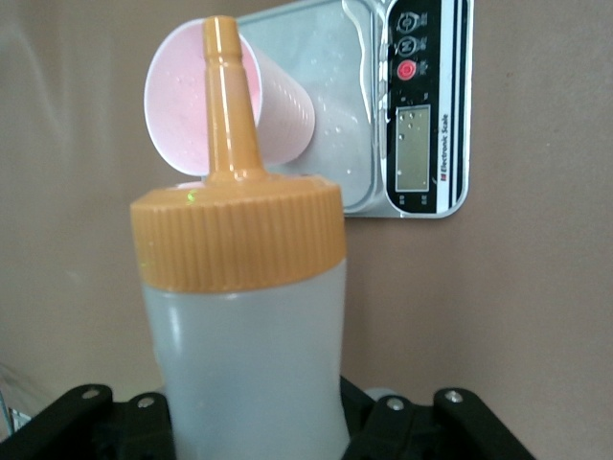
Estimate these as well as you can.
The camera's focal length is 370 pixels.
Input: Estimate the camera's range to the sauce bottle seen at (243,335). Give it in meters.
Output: 0.079
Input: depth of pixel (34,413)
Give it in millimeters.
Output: 534
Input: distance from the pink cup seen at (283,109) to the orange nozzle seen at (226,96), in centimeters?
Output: 11.6
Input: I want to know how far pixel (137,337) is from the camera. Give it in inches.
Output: 16.3
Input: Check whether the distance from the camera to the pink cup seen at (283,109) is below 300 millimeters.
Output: yes
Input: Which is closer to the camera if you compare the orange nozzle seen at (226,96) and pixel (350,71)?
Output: orange nozzle seen at (226,96)
